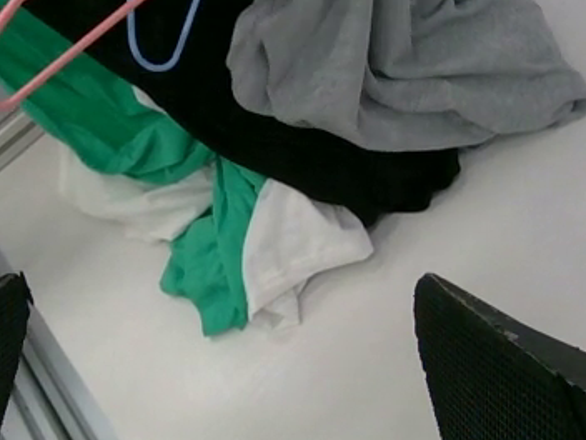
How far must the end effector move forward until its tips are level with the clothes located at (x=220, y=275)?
about 21.4 cm
